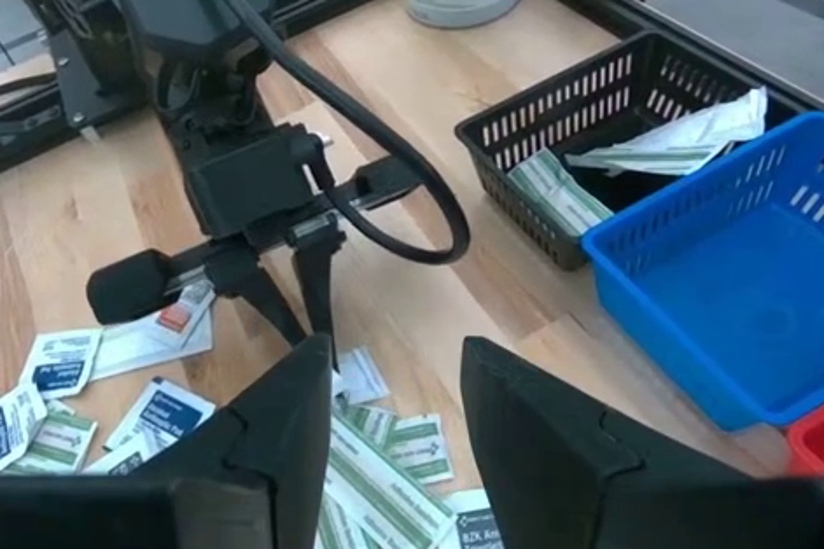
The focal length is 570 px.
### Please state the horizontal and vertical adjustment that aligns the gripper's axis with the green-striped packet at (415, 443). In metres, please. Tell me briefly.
0.026m to the right and 0.136m down.

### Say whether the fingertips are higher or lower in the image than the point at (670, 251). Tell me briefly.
The fingertips are lower in the image.

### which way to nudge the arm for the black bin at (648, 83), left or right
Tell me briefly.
Right, I think.

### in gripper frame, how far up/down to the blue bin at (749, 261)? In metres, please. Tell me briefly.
Go 0.055m down.

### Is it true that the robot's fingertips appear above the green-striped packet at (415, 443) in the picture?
Yes.

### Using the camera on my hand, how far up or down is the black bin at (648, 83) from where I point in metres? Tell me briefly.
Looks like 0.034m up.

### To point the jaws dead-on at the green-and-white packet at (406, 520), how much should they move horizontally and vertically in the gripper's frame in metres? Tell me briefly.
Move 0.019m to the right and 0.157m down.

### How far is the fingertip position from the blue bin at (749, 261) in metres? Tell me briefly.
approx 0.294m

